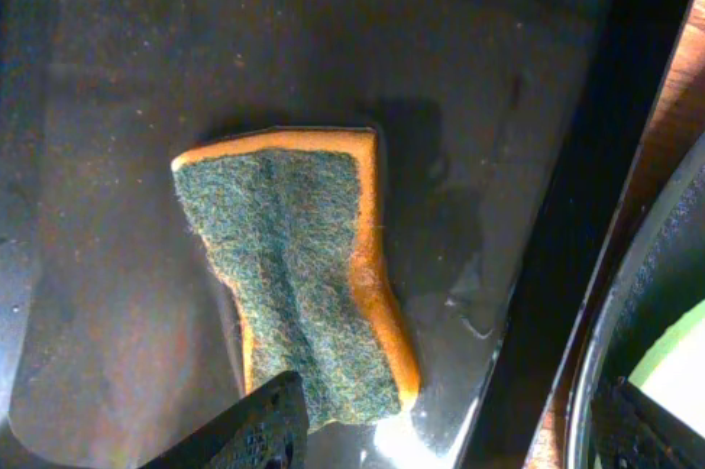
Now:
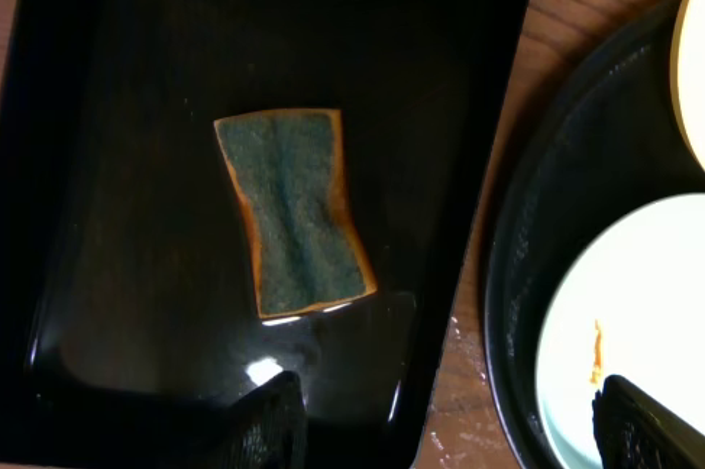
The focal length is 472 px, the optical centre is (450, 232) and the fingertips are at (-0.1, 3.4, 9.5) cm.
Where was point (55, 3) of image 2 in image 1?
out of view
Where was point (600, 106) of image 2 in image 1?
out of view
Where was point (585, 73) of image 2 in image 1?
out of view
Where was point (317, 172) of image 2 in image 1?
[332, 243]
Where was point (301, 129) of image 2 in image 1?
[308, 176]
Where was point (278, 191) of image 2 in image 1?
[275, 268]
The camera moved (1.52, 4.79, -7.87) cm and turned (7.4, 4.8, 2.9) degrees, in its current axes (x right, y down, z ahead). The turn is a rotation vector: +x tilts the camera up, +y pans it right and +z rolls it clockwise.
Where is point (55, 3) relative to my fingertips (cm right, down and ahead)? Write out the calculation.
Match in image 1: out of view, so can't triangulate
Depth ≈ 18.4 cm
Right of the camera ≈ -15.6 cm
Down from the camera ≈ -9.1 cm
Offset = (right, down, depth) − fingertips = (-15.6, -9.1, 18.4) − (-0.1, 3.4, 9.5) = (-15.5, -12.5, 8.9) cm
Would the fingertips close on that exact spot? no
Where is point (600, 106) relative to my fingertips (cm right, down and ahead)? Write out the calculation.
Match in image 1: out of view, so can't triangulate
Depth ≈ 25.7 cm
Right of the camera = (x − centre x) × depth ÷ focal length = (600 − 450) × 25.7 ÷ 472 = 8.2 cm
Down from the camera = (y − centre y) × depth ÷ focal length = (106 − 232) × 25.7 ÷ 472 = -6.9 cm
Offset = (right, down, depth) − fingertips = (8.2, -6.9, 25.7) − (-0.1, 3.4, 9.5) = (8.3, -10.3, 16.2) cm
Would the fingertips close on that exact spot? no
